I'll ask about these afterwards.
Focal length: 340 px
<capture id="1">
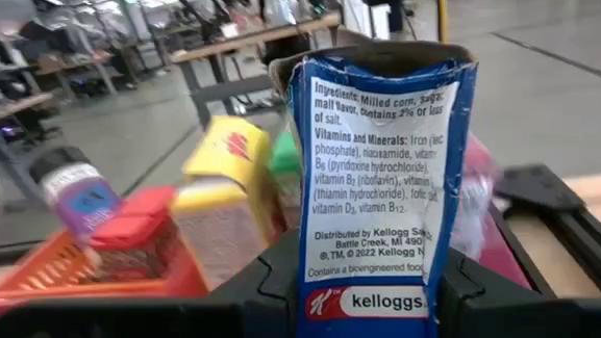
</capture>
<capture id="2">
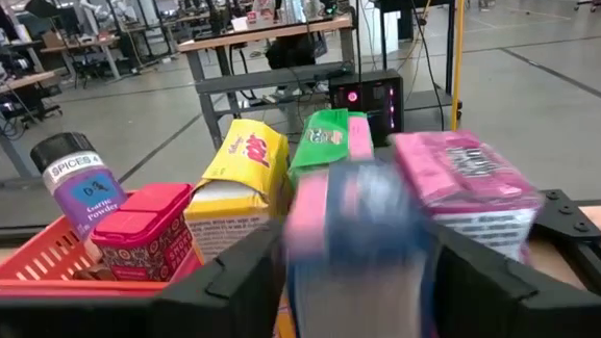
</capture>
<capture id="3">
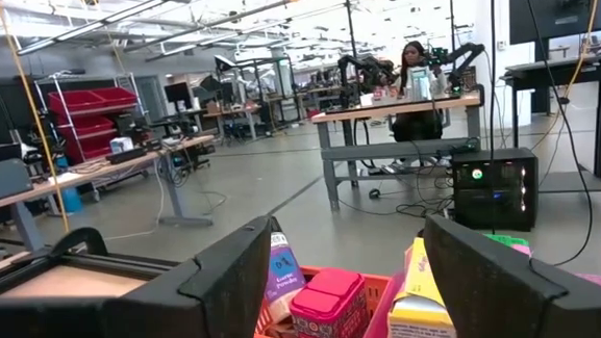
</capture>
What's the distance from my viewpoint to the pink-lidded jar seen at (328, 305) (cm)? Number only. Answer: 27.0
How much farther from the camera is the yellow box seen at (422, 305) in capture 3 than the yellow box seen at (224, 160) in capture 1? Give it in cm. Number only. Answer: 2.9
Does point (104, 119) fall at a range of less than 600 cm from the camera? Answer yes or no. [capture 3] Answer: yes
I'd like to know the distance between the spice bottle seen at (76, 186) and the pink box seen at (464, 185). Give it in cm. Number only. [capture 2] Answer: 28.0
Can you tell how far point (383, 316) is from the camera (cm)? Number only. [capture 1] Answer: 6.5
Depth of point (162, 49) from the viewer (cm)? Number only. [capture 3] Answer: 545.6
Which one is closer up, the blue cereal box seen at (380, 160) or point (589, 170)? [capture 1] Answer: blue cereal box seen at (380, 160)
